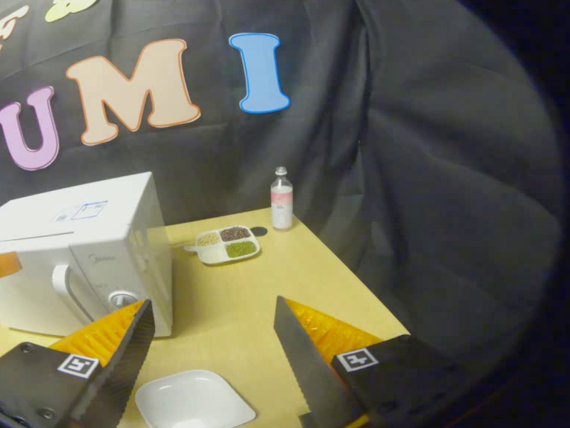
The microwave seen at (61, 244) or the small bottle seen at (281, 199): which one is farther away from the camera?
Answer: the small bottle
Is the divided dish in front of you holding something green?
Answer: Yes, it is.
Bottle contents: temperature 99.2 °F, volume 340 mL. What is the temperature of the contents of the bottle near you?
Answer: The bottle's contents are at 99.2 °F.
What's the z-distance of the dial seen at (122, 299) from the camera?
Answer: 23.6 cm
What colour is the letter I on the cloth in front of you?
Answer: The letter I is blue.
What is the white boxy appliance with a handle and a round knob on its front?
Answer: Microwave
So how far away from us is the divided tray seen at (225, 244) in this picture?
Answer: 59.1 cm
